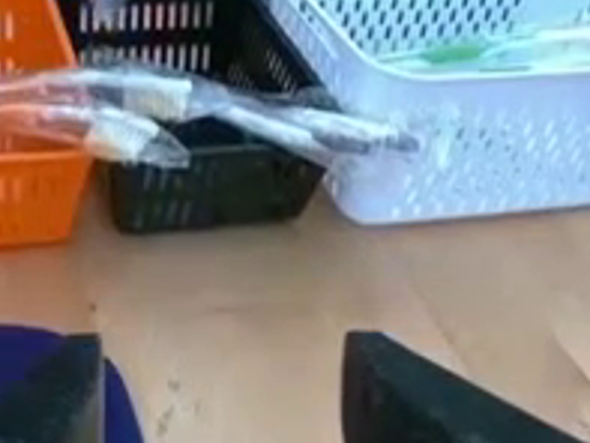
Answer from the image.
**Question:** Which is the far one, the point at [46, 7] or the point at [19, 252]? Reply in plain English.
**Answer:** In this photo, of the point at [46, 7] and the point at [19, 252], the more distant one is the point at [46, 7].

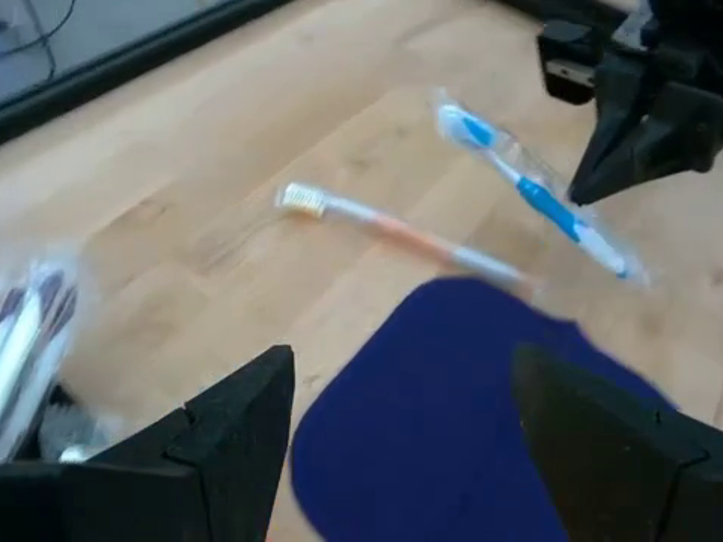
**Question:** Which is the far one, the point at [258, 164] or the point at [427, 356]? Reply in plain English.
**Answer:** In this photo, of the point at [258, 164] and the point at [427, 356], the more distant one is the point at [258, 164].

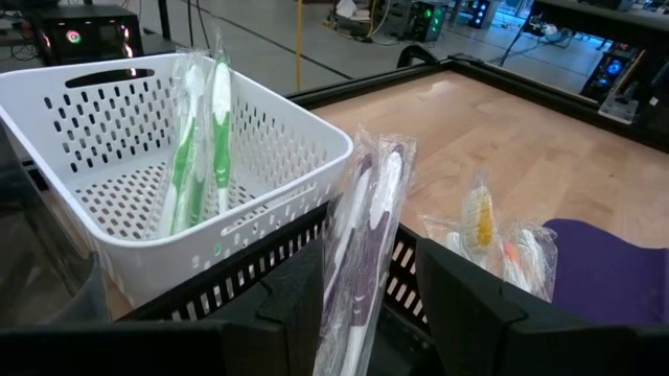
**Question:** Which is the far one, the point at [638, 124] or the point at [296, 130]? Reply in plain English.
**Answer:** In this photo, of the point at [638, 124] and the point at [296, 130], the more distant one is the point at [638, 124].

